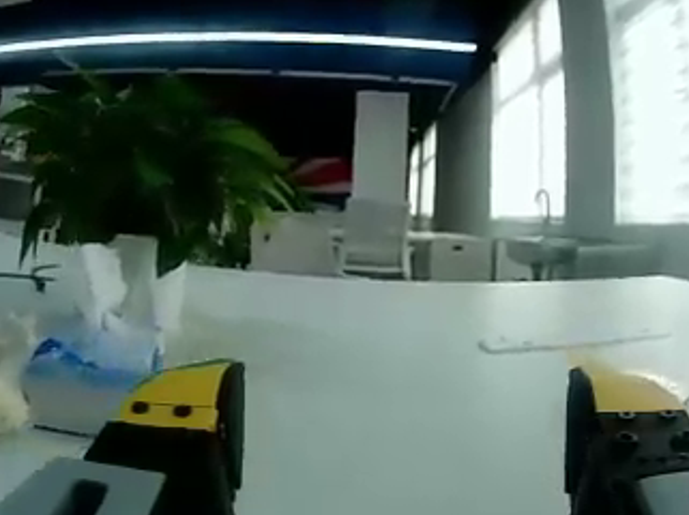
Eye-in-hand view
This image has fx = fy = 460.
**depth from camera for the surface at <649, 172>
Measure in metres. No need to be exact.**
approximately 1.77 m

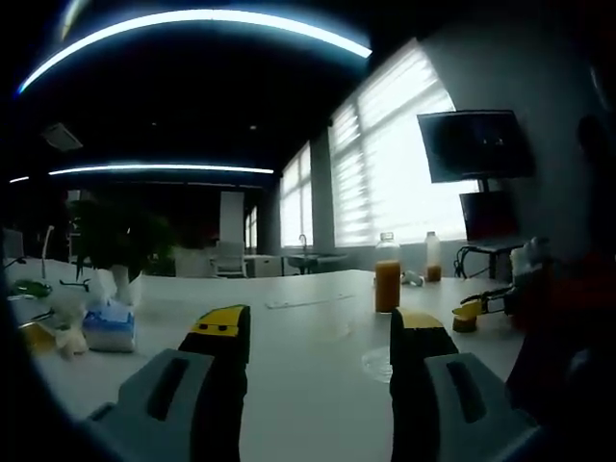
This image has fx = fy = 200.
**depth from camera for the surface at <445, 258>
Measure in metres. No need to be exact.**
approximately 1.16 m

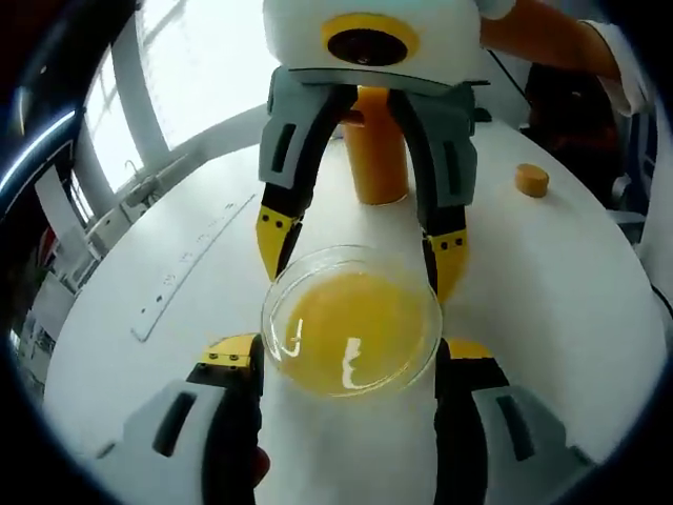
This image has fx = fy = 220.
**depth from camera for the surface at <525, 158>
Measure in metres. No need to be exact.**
approximately 0.28 m

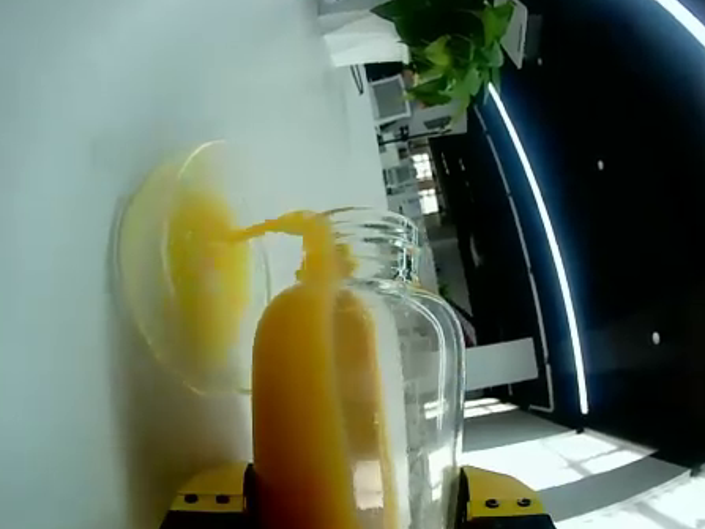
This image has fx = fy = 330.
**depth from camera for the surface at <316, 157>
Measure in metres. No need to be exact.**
approximately 0.31 m

